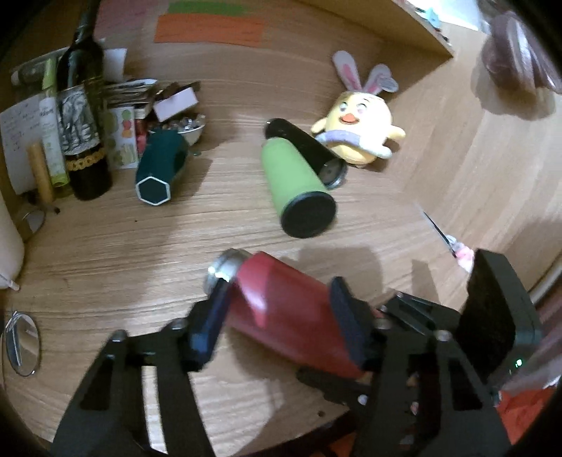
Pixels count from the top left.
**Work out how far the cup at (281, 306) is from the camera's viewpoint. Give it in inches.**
4.8 in

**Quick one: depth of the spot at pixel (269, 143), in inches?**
12.7 in

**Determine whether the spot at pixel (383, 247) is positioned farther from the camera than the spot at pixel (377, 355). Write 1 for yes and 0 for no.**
1

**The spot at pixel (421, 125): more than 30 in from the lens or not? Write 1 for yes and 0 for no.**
0

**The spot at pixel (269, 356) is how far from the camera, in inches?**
5.9 in

